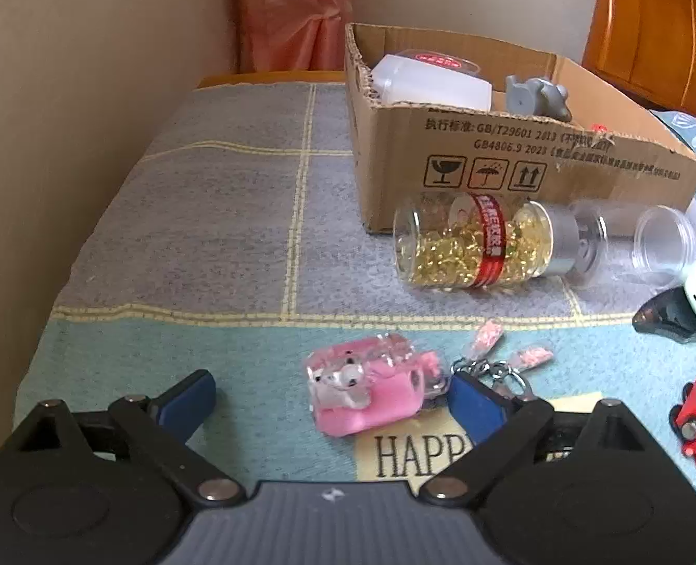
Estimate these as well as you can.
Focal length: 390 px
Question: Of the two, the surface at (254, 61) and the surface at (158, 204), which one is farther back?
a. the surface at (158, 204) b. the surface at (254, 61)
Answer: b. the surface at (254, 61)

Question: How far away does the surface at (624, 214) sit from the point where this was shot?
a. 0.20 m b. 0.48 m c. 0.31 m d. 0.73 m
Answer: a. 0.20 m

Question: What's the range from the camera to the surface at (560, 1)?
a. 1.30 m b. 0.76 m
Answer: b. 0.76 m

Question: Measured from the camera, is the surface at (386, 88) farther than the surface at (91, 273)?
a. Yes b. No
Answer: a. Yes

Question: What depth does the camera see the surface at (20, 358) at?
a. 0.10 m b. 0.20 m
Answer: b. 0.20 m

